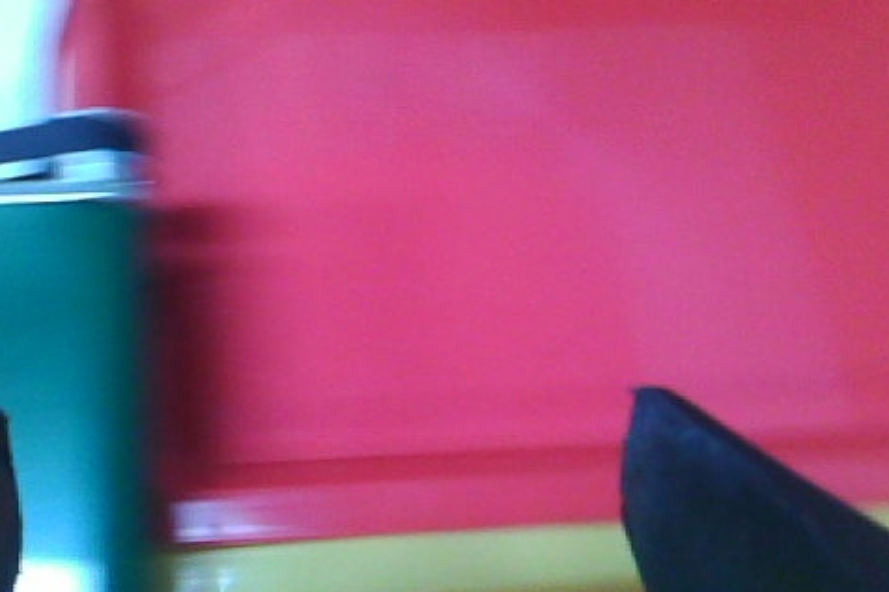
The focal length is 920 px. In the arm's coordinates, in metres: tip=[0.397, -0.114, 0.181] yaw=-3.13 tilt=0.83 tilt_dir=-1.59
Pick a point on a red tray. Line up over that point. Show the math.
Red tray: at (527, 86)
Where the gripper would land: (320, 583)
Error right in the image ≈ 0.077 m
Error up in the image ≈ 0.166 m
Image right, in the arm's axes = (cos(yaw), sin(yaw)) = (cos(-3.13), sin(-3.13)) = (-1.000, -0.012)
Image up, in the arm's axes = (-sin(yaw), cos(yaw)) = (0.012, -1.000)
Move = error right × image right + error up × image up = 0.077 × (-1.000, -0.012) + 0.166 × (0.012, -1.000) = (-0.075, -0.167) m
Target = tip + move = (0.397, -0.114) + (-0.075, -0.167) = (0.322, -0.281) m
Length of the move = √((-0.075)² + (-0.167)²) = 0.183 m
Lined up before moving (within 0.02 m)? 0.183 ≥ 0.02, so no
